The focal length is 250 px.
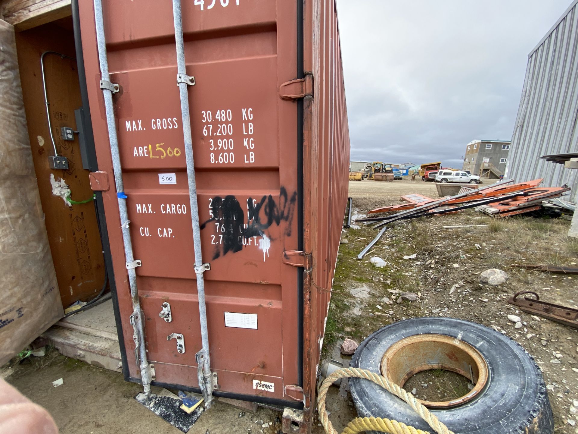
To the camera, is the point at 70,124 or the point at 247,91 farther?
the point at 70,124

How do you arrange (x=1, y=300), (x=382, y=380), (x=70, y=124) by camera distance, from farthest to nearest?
1. (x=70, y=124)
2. (x=1, y=300)
3. (x=382, y=380)

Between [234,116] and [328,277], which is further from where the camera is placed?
[328,277]

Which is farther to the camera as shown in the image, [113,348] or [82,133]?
[113,348]

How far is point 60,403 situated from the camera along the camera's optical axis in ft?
6.95

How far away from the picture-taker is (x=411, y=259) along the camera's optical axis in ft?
17.4

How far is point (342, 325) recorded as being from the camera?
318 centimetres

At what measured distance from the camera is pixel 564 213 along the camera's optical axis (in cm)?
603

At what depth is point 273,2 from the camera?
130cm

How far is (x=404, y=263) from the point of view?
5.18 m

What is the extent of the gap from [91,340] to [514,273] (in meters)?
5.42

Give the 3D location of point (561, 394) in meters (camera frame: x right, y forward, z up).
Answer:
(2.17, 1.99, -1.41)

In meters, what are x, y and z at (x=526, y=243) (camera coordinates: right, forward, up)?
(4.25, 4.47, -0.48)

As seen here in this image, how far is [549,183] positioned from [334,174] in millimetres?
10414

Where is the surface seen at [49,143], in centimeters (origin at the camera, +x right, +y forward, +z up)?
(-265, 277, 82)

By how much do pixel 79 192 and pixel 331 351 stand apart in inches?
142

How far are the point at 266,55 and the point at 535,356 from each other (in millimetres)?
3475

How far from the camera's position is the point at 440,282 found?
4062mm

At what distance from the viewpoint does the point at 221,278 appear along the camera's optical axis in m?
1.67

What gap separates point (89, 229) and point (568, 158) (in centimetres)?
891

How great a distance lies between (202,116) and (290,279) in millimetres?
1127

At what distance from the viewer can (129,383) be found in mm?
2309

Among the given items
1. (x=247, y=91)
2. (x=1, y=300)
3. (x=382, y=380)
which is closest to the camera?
(x=247, y=91)
